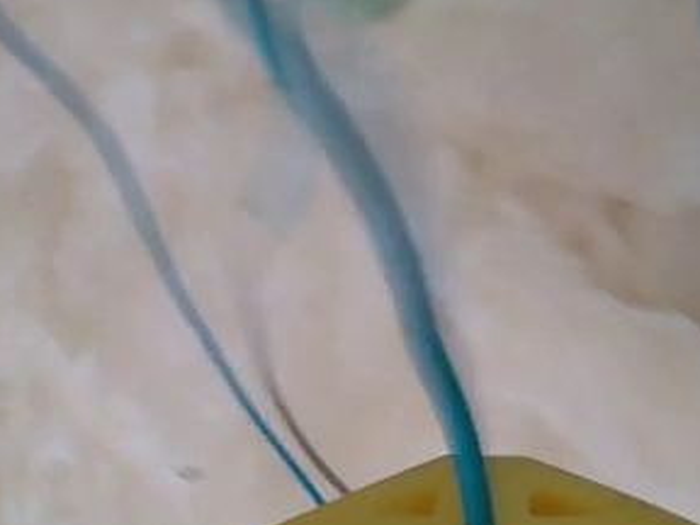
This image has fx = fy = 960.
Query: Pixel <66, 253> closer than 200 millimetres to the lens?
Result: nope
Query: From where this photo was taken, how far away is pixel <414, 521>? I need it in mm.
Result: 80
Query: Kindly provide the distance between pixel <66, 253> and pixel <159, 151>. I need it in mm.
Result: 38
